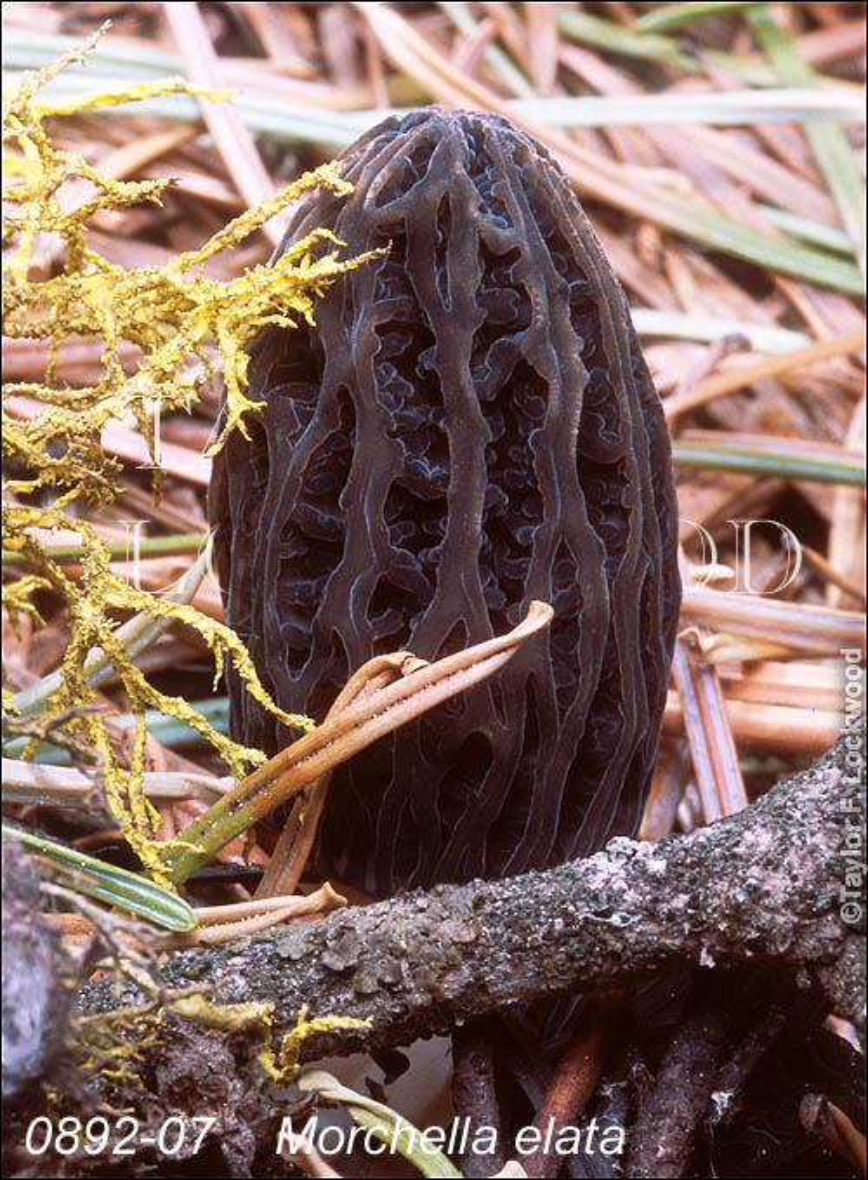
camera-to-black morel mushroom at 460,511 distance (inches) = 4.7
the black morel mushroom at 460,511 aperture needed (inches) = 1.0
